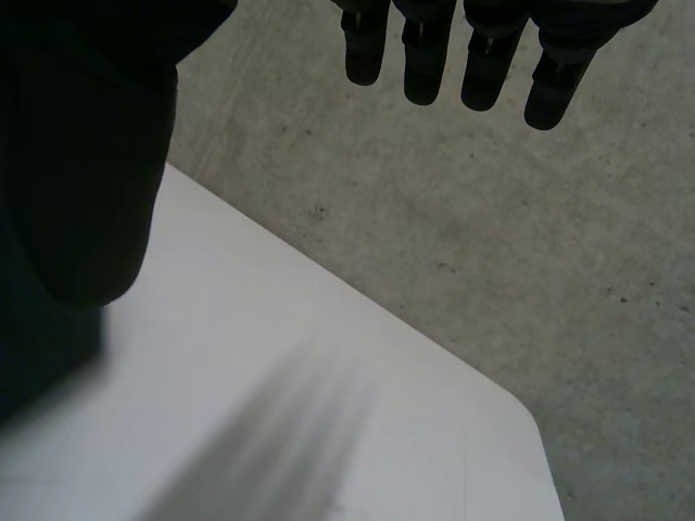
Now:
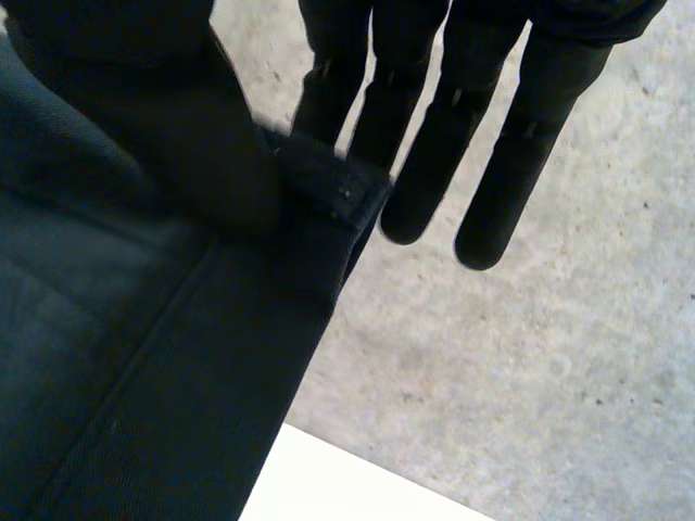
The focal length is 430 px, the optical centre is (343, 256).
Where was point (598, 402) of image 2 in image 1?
[623, 300]
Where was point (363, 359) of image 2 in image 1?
[406, 226]
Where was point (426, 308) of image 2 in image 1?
[472, 187]
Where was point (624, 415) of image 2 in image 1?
[646, 316]
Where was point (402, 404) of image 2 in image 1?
[435, 272]
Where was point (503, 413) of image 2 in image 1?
[527, 294]
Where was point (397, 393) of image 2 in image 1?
[433, 262]
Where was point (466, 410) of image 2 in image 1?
[492, 287]
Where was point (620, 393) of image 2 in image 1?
[647, 295]
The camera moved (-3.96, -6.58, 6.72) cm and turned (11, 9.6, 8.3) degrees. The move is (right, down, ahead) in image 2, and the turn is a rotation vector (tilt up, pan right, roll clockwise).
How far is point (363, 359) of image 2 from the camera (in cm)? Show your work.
Match in image 1: (406, 226)
Lens distortion: small
With the camera's turn undone = (406, 226) rotated by (-11, -9.6, -8.3) degrees = (335, 305)
Shift in y = 305 - 359 = -54 px
Pixels from centre = 305 - 256 = 49 px
Depth = (focal length * move down - pixels from centre * move ahead) / shift = (430 * (-6.58) - 49 * 6.72) / (-54) = (-2829.4 - 329.28) / (-54) = -3158.68 / (-54) = 58.5 cm
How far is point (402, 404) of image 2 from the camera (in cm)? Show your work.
Match in image 1: (435, 272)
Lens distortion: small
With the camera's turn undone = (435, 272) rotated by (-11, -9.6, -8.3) degrees = (370, 346)
Shift in y = 346 - 404 = -58 px
Pixels from centre = 346 - 256 = 90 px
Depth = (focal length * move down - pixels from centre * move ahead) / shift = (430 * (-6.58) - 90 * 6.72) / (-58) = (-2829.4 - 604.8) / (-58) = -3434.2 / (-58) = 59.2 cm
